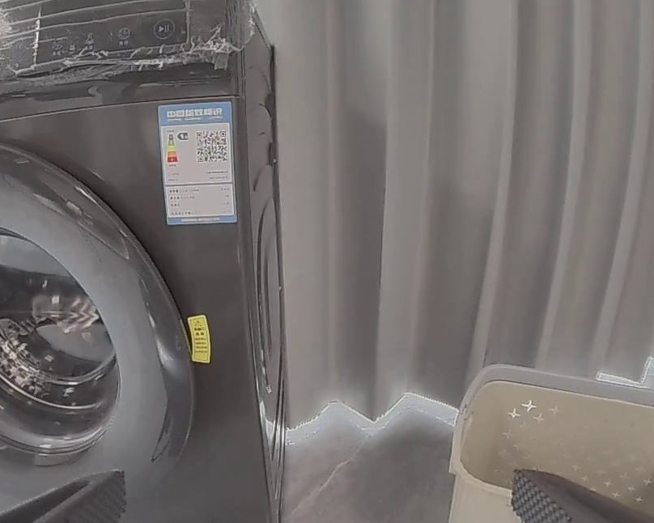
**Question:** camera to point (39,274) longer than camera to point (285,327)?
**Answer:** no

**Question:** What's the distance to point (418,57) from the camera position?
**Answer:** 77.5 centimetres

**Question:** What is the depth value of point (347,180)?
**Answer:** 85.5 centimetres

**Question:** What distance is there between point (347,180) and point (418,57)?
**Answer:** 28.7 centimetres

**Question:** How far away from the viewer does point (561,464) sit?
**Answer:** 57.8 centimetres

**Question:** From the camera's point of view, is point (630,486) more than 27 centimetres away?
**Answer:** yes

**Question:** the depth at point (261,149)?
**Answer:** 49.4 centimetres

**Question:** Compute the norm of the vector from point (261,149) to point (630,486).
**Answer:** 74.7 centimetres

